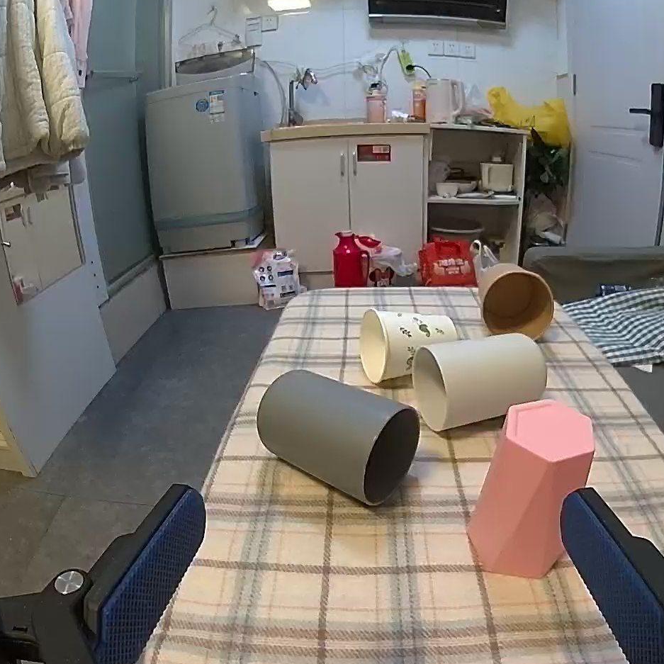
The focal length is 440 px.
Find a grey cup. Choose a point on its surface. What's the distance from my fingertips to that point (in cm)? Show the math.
Where the fingertips would meet: at (381, 480), depth: about 13.1 cm
Grey cup: at (356, 439), depth: about 26.4 cm
Ahead = object depth - fingertip depth = 26.4 - 13.1 = 13.3 cm
Right of the fingertips: about -1.6 cm
Down from the fingertips: about 0.9 cm
Total distance = sqrt(ahead^2 + right^2 + down^2) = sqrt(13.3^2 + (-1.6)^2 + 0.9^2) = 13.4 cm
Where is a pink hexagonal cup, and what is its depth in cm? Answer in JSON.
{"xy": [545, 451], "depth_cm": 20.0}
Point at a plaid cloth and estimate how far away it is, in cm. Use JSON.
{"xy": [332, 647], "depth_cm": 19.9}
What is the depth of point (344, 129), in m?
1.714
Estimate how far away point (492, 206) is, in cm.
208.1
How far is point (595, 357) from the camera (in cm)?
47.0
